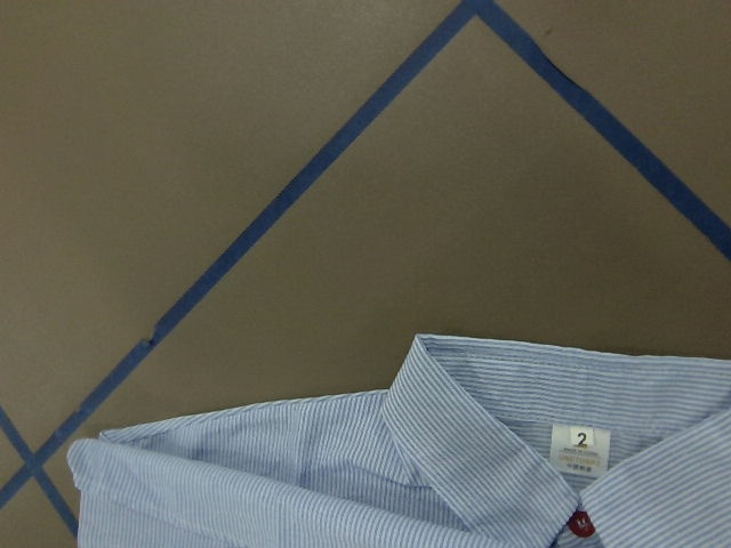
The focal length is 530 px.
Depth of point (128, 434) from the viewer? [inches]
Approximately 12.3 inches.
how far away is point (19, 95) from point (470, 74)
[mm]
Estimated: 291 millimetres.
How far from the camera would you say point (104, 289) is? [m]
Around 0.322 metres.
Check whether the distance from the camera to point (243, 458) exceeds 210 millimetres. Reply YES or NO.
YES
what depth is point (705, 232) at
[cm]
23.5 centimetres.
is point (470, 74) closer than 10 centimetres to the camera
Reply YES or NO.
NO
